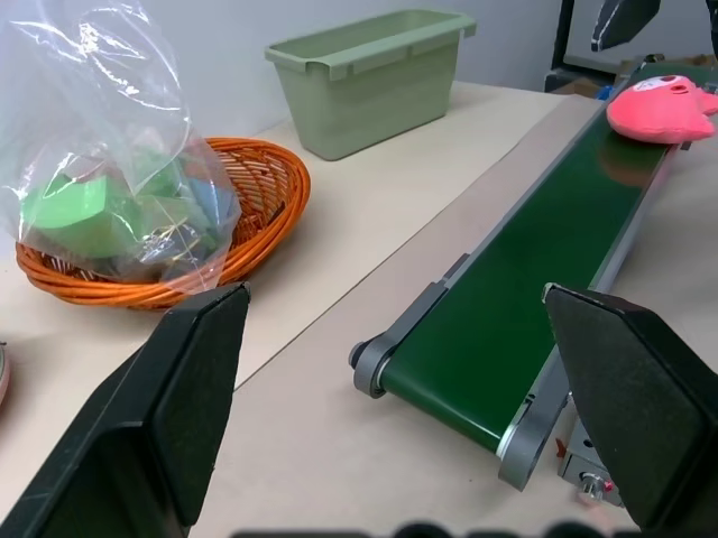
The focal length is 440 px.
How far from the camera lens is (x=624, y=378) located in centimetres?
7.5

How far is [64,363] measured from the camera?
14.69 inches

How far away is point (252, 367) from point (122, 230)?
14.6 cm

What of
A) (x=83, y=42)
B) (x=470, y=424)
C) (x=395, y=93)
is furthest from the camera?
(x=395, y=93)

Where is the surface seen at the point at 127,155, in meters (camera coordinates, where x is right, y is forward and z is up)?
(-0.179, 0.339, 0.090)

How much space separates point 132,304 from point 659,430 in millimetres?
352

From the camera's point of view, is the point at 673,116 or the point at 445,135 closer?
the point at 673,116

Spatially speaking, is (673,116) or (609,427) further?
(673,116)

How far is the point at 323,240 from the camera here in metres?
0.473

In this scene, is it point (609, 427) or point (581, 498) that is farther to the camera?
point (581, 498)

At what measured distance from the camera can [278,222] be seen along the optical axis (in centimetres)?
39.5

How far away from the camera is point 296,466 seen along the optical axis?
0.940ft

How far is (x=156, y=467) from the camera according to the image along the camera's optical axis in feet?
0.202

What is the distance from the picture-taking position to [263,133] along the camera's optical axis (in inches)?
27.22

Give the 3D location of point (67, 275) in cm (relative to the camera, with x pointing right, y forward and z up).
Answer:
(-24.5, 36.7, -0.4)

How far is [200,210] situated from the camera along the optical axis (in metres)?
0.374

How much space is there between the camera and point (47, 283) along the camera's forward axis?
1.169 feet

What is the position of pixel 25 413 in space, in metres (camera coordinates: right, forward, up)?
(-0.258, 0.336, -0.110)

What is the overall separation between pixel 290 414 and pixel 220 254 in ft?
0.472

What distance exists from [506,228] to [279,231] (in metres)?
0.194

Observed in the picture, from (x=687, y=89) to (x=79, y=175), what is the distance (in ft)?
1.731

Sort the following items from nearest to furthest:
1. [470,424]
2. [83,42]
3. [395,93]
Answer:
[470,424]
[83,42]
[395,93]

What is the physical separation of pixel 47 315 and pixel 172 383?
1.471 ft
